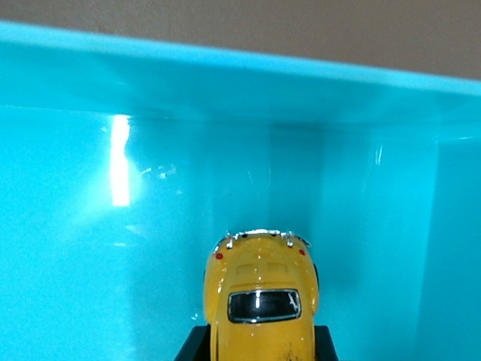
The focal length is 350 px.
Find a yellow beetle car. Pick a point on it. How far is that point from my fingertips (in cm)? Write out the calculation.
Where the fingertips would meet: pixel (260, 344), depth ≈ 16.4 cm
Yellow beetle car: pixel (259, 294), depth ≈ 12.5 cm
Ahead = object depth - fingertip depth = 12.5 - 16.4 = -3.9 cm
Right of the fingertips ≈ 0.2 cm
Down from the fingertips ≈ -3.3 cm
Total distance = √(ahead² + right² + down²) = √((-3.9)² + 0.2² + (-3.3)²) = 5.1 cm
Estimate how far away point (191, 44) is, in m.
0.18
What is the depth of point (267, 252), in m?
0.14
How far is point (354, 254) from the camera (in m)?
0.22
